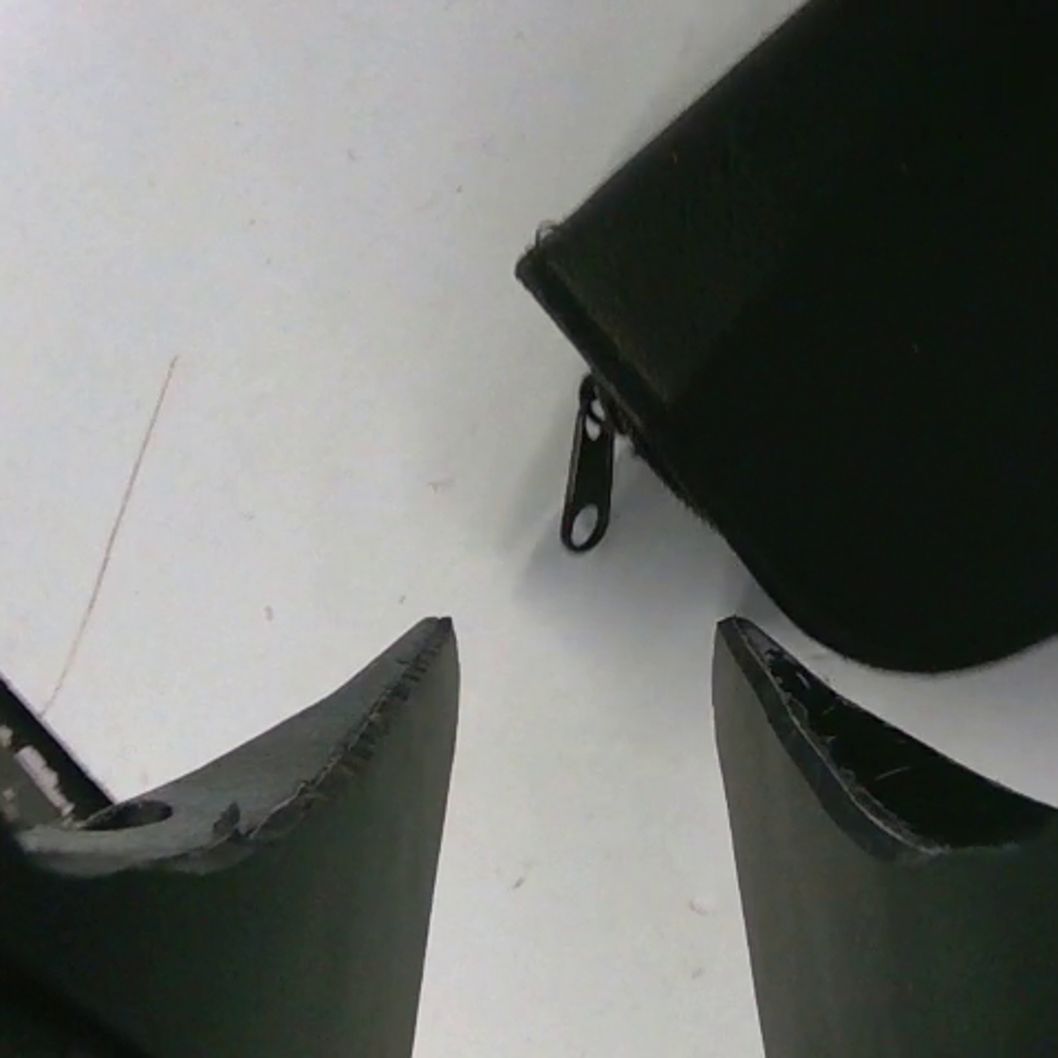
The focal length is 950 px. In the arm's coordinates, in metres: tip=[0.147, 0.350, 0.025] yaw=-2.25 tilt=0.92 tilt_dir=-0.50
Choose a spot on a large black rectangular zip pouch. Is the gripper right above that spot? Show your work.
Large black rectangular zip pouch: pixel (1037, 258)
Going straight down, the gripper lands at: (602, 634)
Gap right in the picture ≈ 0.067 m
Gap up in the picture ≈ 0.057 m
Picture right, in the arm's axes = (cos(yaw), sin(yaw)) = (cos(-2.25), sin(-2.25)) = (-0.628, -0.778)
Picture up, in the arm's axes = (-sin(yaw), cos(yaw)) = (0.778, -0.628)
Move = gap right · picture right + gap up · picture up = 0.067 · (-0.628, -0.778) + 0.057 · (0.778, -0.628) = (0.002, -0.088) m
New position = tip + move = (0.147, 0.350) + (0.002, -0.088) = (0.149, 0.262) m
Length of the move = √(0.002² + (-0.088)²) = 0.088 m
Lined up (within 0.02 m)? 0.088 ≥ 0.02, so no
